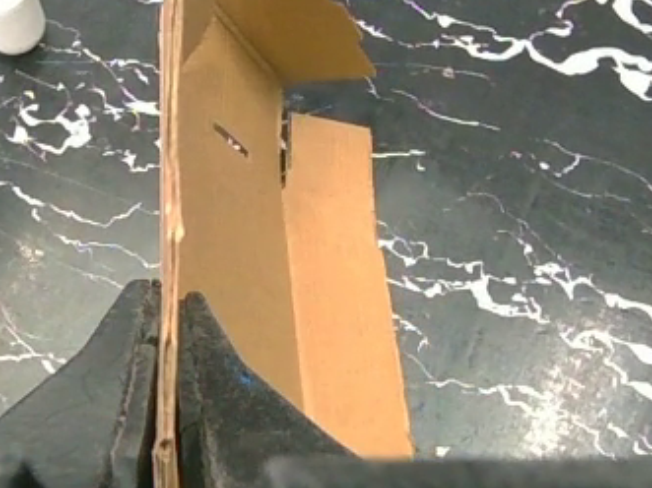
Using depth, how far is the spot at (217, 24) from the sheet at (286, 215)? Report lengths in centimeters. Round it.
9 centimeters.

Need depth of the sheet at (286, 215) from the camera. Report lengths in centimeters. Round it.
38 centimeters.

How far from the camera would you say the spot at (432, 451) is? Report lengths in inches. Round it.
15 inches.

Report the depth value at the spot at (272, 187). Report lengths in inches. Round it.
15 inches.

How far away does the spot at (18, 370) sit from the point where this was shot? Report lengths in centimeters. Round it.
37 centimeters.

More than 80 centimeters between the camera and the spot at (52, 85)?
No.

